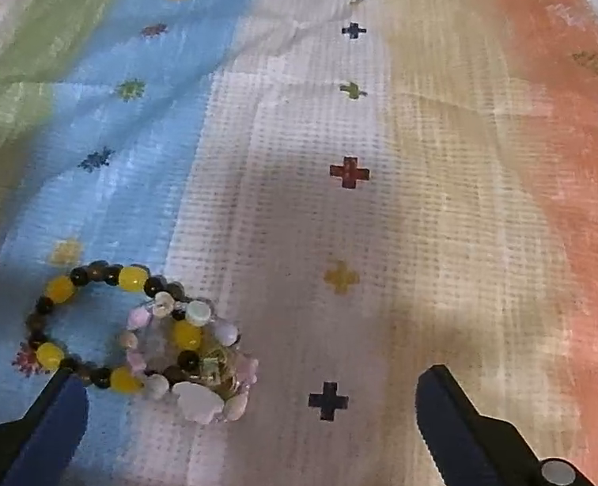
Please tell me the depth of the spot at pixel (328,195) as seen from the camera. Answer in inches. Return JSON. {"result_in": 9.5}
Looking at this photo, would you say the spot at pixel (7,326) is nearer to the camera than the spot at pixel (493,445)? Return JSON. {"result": false}
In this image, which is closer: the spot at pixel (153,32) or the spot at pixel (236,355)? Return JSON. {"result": "spot at pixel (236,355)"}
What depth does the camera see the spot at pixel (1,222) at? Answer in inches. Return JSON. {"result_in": 9.4}
